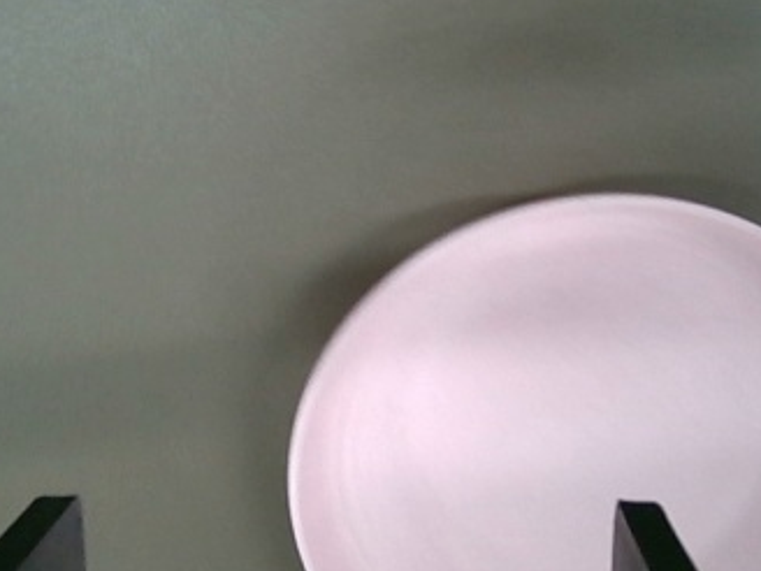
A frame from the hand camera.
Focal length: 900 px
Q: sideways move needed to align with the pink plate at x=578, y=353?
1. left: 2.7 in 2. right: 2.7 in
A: 2. right: 2.7 in
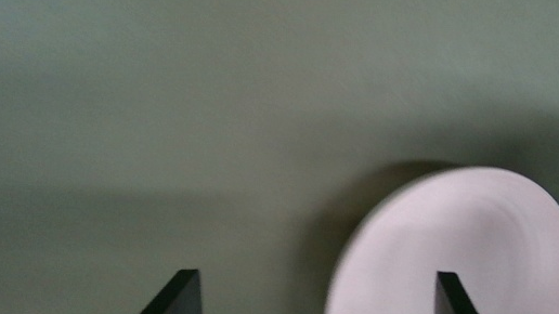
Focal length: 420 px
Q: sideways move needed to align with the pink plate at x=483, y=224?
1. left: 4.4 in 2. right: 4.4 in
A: 2. right: 4.4 in
